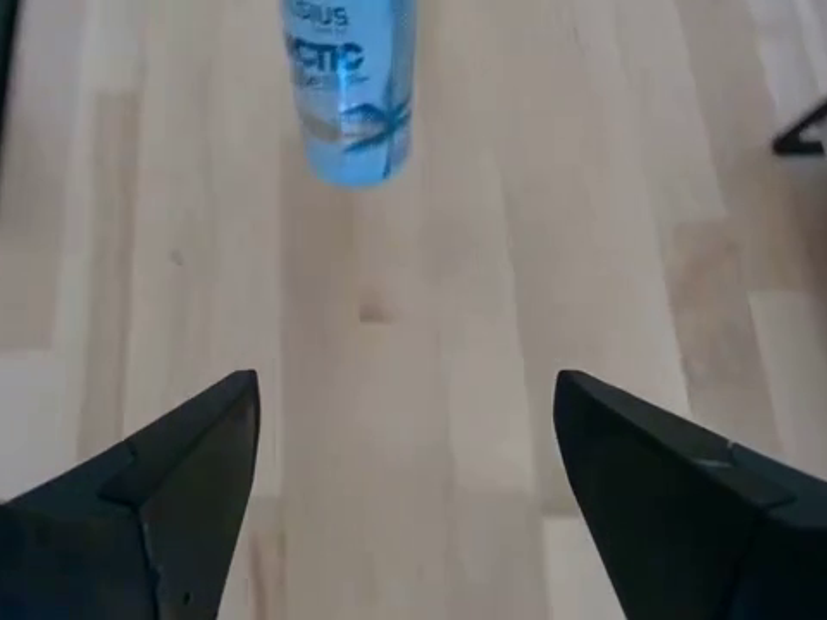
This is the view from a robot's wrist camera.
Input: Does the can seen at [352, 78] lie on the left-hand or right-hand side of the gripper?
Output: Left.
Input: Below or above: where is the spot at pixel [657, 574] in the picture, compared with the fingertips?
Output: Below.
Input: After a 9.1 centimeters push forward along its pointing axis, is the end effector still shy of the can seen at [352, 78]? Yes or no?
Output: Yes
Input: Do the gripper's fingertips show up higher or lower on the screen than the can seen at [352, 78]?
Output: Lower.
